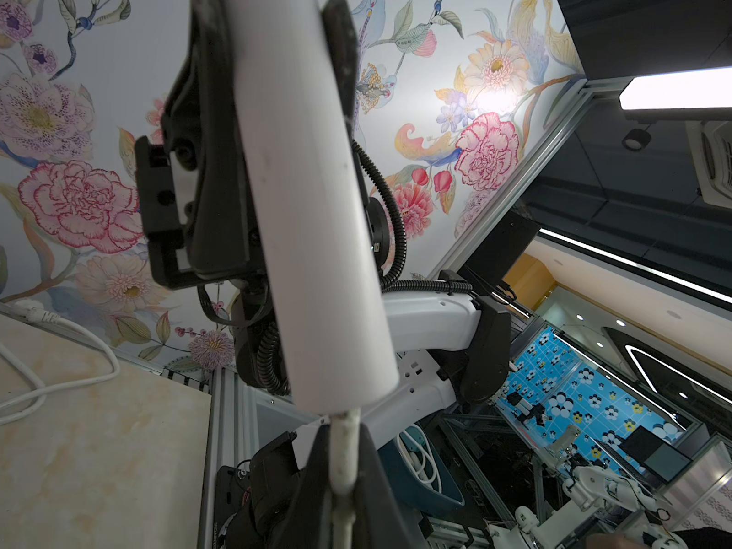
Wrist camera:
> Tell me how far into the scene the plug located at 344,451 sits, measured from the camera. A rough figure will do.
That's 7 centimeters.
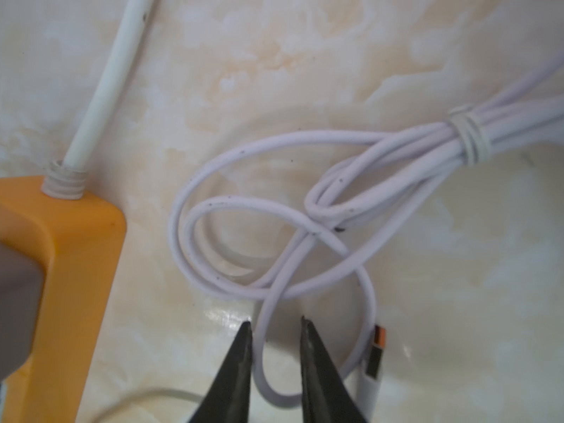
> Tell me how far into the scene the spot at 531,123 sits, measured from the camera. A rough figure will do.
That's 6 centimeters.
